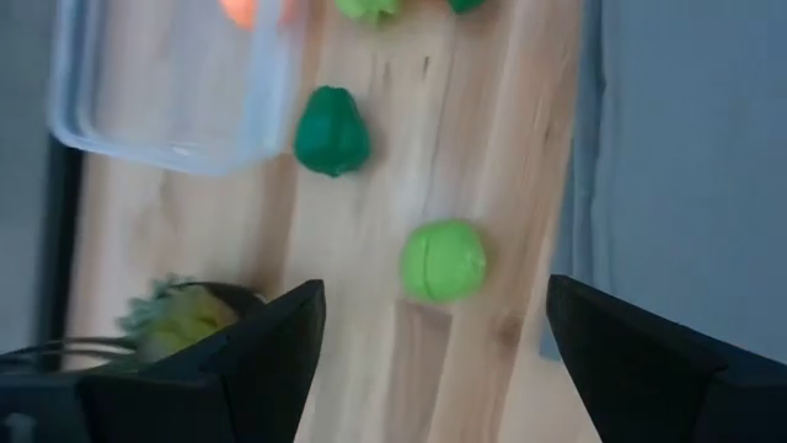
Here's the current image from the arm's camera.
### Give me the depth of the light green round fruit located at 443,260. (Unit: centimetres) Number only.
22.2

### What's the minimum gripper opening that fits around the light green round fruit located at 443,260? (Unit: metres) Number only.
0.049

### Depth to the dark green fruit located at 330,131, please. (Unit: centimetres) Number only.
23.7

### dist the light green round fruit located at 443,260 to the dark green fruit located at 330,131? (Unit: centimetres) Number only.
10.1

